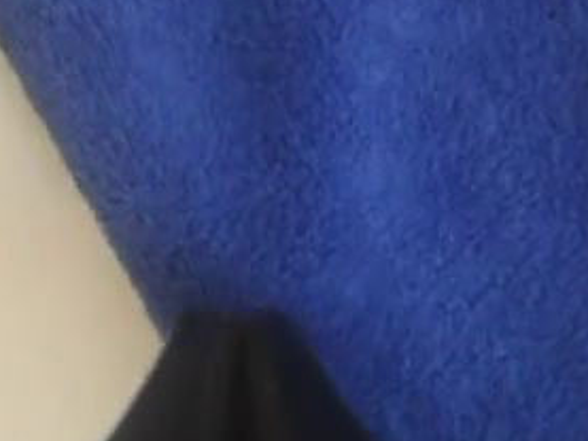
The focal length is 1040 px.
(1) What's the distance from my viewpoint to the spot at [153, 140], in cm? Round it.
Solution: 13
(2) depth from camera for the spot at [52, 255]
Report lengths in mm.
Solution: 150
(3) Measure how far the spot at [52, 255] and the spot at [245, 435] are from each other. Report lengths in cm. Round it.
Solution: 6
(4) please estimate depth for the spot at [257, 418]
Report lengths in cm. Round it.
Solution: 9
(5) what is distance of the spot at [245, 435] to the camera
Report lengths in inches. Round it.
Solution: 4
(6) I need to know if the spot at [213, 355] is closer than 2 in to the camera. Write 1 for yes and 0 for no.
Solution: 0
